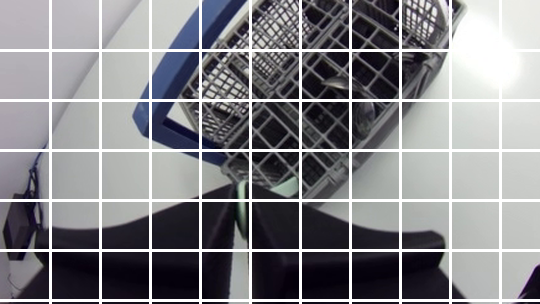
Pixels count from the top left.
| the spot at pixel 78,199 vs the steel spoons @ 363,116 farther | The spot at pixel 78,199. |
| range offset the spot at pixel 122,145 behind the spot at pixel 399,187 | 7 inches. |
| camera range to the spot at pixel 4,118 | 17 inches. |
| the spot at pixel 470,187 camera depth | 9 inches. |
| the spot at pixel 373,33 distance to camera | 7 inches. |
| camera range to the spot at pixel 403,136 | 11 inches. |
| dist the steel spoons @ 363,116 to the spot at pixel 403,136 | 5 inches. |
